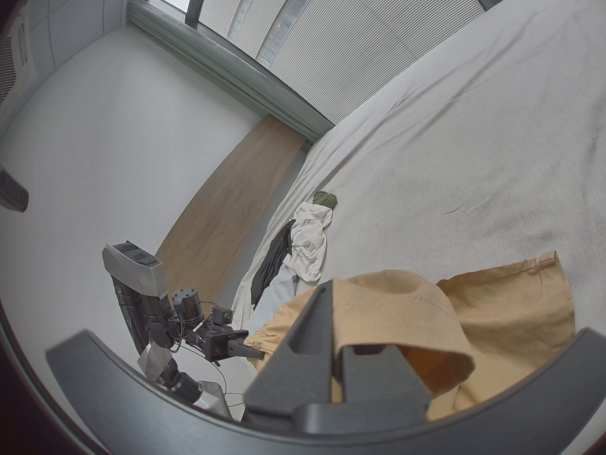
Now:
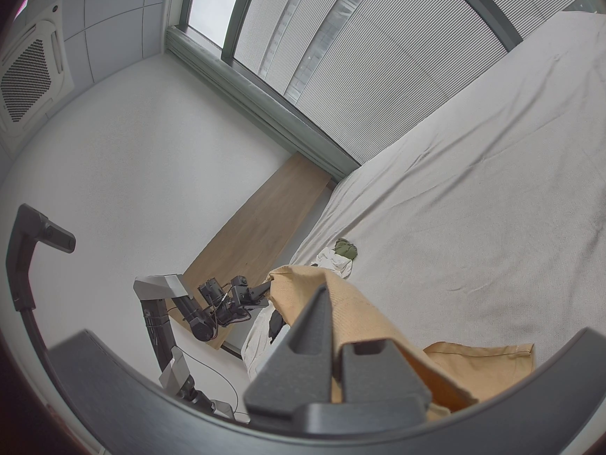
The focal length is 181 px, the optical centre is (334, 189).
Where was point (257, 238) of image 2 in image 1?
[231, 205]
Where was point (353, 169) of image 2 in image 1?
[328, 129]
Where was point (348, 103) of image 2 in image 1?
[321, 61]
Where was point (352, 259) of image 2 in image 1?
[332, 207]
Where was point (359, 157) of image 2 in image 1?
[334, 118]
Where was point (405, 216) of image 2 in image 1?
[386, 156]
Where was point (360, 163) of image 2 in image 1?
[334, 123]
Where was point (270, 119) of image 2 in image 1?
[239, 81]
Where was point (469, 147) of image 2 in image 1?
[448, 86]
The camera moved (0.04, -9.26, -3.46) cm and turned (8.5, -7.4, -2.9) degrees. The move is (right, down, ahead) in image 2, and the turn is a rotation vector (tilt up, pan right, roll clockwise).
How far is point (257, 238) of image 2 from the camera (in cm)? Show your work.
Match in image 1: (231, 205)
Lens distortion: too large to triangulate
Depth by eye: about 107.9 cm
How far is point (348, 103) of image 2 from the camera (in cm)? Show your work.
Match in image 1: (321, 61)
Lens distortion: too large to triangulate
Depth by eye: about 126.8 cm
